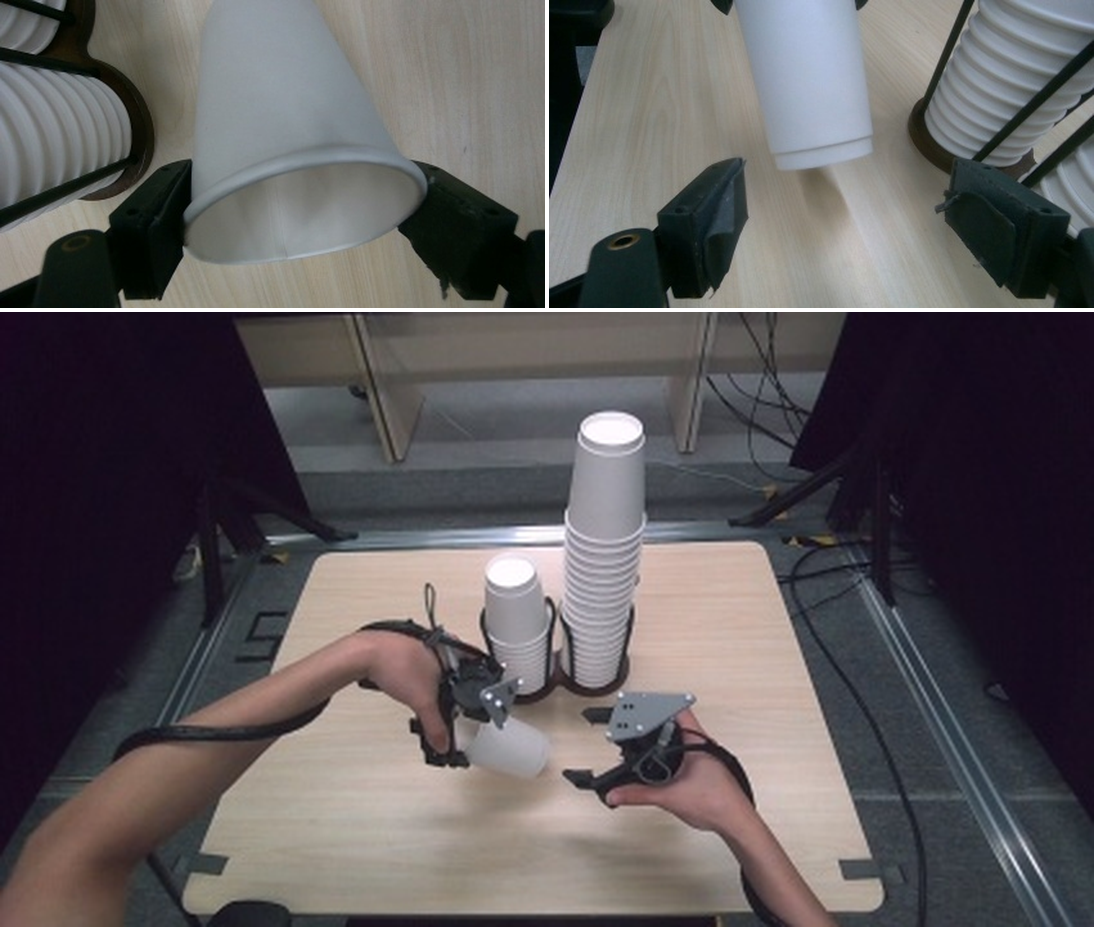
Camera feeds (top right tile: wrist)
<question>what depth is the surface at (765, 56) at
Use cm. Round it. Answer in JSON.</question>
<answer>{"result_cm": 14}</answer>
<question>Can you tell how far the cup at (809, 82) is from the camera in cm? Round it. Answer in JSON.</question>
<answer>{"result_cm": 13}</answer>
<question>How far off is the surface at (656, 39) from the cup at (809, 82) in cm? Round it. Answer in JSON.</question>
<answer>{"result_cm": 28}</answer>
<question>Estimate the real-world distance between the surface at (608, 79) and the surface at (821, 35). Use cm. Round it. Answer in JSON.</question>
<answer>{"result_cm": 25}</answer>
<question>The surface at (953, 253) and the surface at (821, 35): which one is nearer to the camera? Answer in JSON.</question>
<answer>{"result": "surface at (821, 35)"}</answer>
<question>For the surface at (656, 39) and the surface at (830, 274), how much farther from the camera is the first in cm? Round it. Answer in JSON.</question>
<answer>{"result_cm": 15}</answer>
